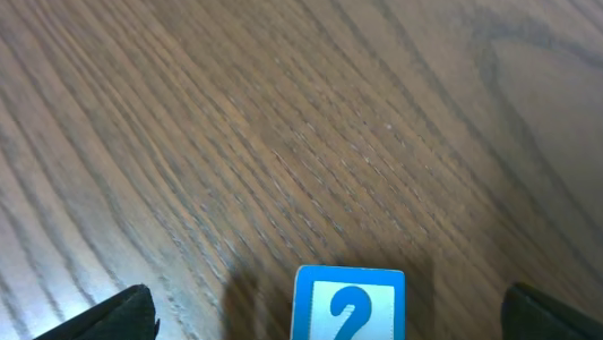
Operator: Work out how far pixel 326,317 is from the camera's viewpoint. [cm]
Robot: About 9.4 cm.
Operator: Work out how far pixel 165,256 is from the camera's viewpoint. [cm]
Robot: About 13.0 cm.
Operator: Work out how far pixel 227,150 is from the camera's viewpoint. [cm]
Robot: About 14.3 cm.
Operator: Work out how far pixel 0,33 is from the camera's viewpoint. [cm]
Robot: About 15.9 cm.
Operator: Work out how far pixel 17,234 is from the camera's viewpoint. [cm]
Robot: About 13.2 cm.
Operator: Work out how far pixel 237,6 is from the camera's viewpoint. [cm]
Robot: About 16.5 cm.
